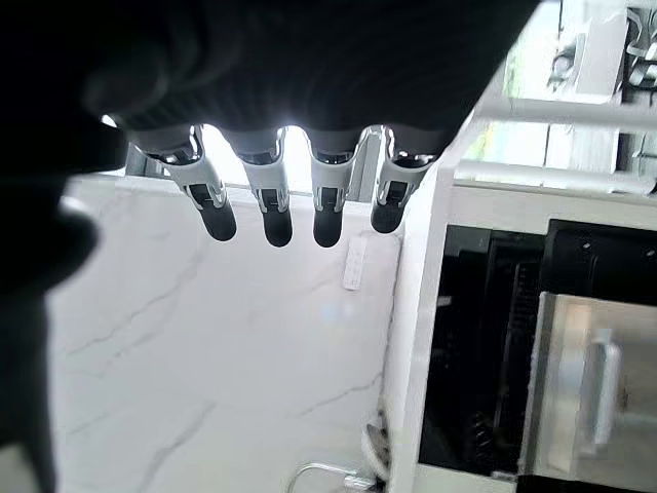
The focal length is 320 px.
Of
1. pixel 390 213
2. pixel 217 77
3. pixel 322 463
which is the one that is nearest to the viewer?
pixel 217 77

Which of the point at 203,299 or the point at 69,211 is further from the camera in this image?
the point at 203,299

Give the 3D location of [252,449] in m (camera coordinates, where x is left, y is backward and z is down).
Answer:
(0.134, -0.712, 0.409)

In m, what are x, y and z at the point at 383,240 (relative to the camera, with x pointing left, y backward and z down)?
(-0.160, -0.735, -0.049)

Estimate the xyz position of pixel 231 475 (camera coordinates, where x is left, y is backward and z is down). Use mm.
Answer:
(178, -709, 464)

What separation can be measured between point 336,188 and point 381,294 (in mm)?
614

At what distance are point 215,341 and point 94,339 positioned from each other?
288 millimetres

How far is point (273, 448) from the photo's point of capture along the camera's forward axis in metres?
0.71

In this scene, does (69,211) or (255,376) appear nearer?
(69,211)

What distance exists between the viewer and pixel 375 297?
0.72 m

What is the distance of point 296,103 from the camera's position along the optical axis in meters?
0.05

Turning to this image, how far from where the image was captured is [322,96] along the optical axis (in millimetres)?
51

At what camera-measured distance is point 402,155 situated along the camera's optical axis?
91mm

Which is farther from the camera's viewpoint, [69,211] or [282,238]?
[282,238]

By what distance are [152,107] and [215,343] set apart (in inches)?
29.39

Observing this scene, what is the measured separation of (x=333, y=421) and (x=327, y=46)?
761 mm

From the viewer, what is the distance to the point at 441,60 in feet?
0.15

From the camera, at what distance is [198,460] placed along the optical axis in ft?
2.36

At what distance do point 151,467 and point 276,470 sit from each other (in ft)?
0.93

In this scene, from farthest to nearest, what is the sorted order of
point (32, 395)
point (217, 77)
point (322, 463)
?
point (322, 463)
point (32, 395)
point (217, 77)

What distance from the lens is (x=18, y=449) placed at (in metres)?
0.24

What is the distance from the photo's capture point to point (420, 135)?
0.233 ft

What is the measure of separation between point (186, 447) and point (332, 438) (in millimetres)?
325
